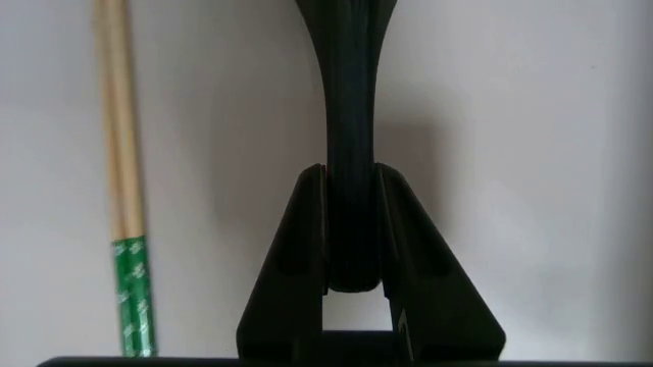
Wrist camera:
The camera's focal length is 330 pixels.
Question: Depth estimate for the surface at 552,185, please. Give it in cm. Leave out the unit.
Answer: 15.9

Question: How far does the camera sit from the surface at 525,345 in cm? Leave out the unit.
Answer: 17.0

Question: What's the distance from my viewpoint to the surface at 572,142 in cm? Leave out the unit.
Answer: 15.4

